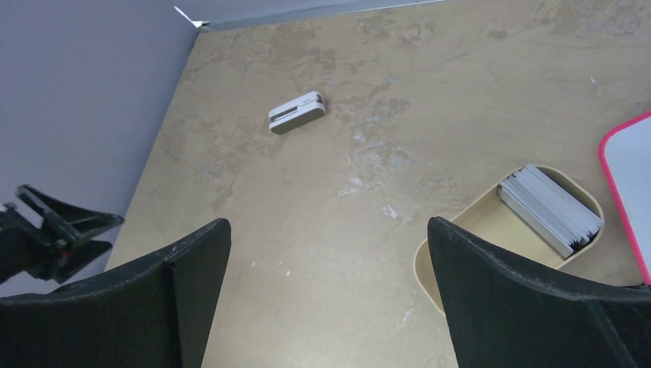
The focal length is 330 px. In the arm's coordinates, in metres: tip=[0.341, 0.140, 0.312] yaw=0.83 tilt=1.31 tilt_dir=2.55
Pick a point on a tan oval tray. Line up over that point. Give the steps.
Tan oval tray: at (487, 218)
Going straight down, the gripper lands at: (449, 284)
Error right in the image ≈ 0.053 m
Error up in the image ≈ 0.073 m
Image right, in the arm's axes = (cos(yaw), sin(yaw)) = (cos(0.83), sin(0.83)) = (0.675, 0.738)
Image up, in the arm's axes = (-sin(yaw), cos(yaw)) = (-0.738, 0.675)
Move = error right × image right + error up × image up = 0.053 × (0.675, 0.738) + 0.073 × (-0.738, 0.675) = (-0.018, 0.088) m
Goal = tip + move = (0.341, 0.140) + (-0.018, 0.088) = (0.323, 0.228) m
Length of the move = √((-0.018)² + 0.088²) = 0.090 m
Lined up already (within 0.02 m)? 0.090 ≥ 0.02, so no
